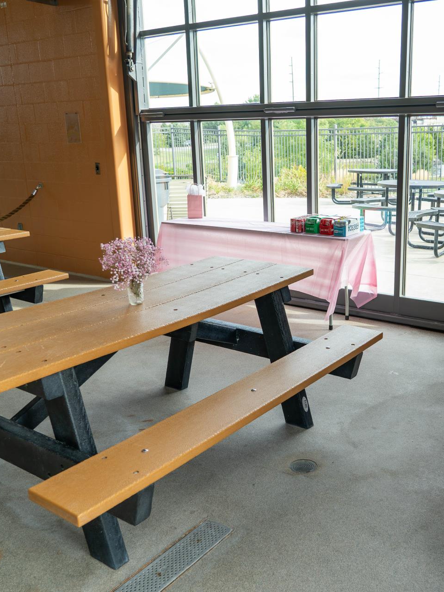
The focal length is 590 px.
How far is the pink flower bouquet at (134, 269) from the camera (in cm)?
224.2
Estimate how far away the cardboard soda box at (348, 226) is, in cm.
387.5
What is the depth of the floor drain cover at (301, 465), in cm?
240.4
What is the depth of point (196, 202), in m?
4.664
